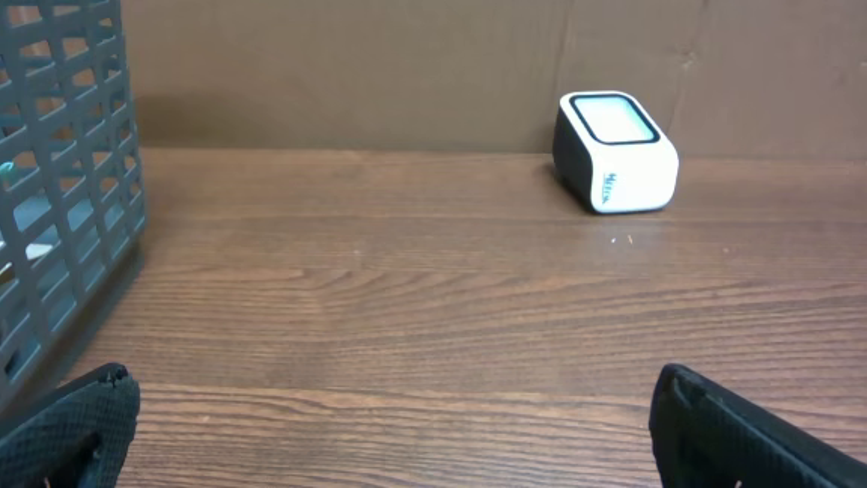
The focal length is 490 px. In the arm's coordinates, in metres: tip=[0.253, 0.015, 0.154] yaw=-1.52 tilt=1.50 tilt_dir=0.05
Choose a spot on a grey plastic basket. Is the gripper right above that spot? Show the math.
Grey plastic basket: pixel (15, 68)
Going straight down, the gripper lands: below the picture
Error right in the picture ≈ -0.176 m
Error up in the picture ≈ 0.169 m
Picture right, in the arm's axes = (cos(yaw), sin(yaw)) = (cos(-1.52), sin(-1.52)) = (0.051, -0.999)
Picture up, in the arm's axes = (-sin(yaw), cos(yaw)) = (0.999, 0.051)
Move = error right * picture right + error up * picture up = -0.176 * (0.051, -0.999) + 0.169 * (0.999, 0.051) = (0.160, 0.184) m
Target = tip + move = (0.253, 0.015) + (0.160, 0.184) = (0.413, 0.199) m
Length of the move = sqrt(0.160^2 + 0.184^2) = 0.244 m
Lined up (within 0.02 m)? 0.244 >= 0.02, so no
